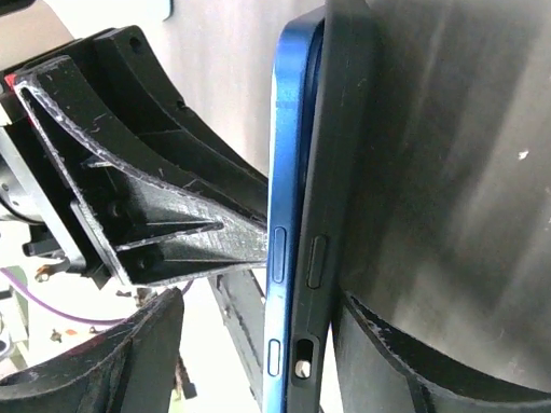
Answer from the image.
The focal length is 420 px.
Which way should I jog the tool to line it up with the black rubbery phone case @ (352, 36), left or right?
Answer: Right.
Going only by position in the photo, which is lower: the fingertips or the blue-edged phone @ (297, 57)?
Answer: The fingertips.
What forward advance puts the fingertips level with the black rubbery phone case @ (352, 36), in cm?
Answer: 2.3 cm.
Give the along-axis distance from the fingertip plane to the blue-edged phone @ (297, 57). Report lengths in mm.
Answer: 23 mm.
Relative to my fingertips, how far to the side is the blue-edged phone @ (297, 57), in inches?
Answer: 0.4 in to the right.
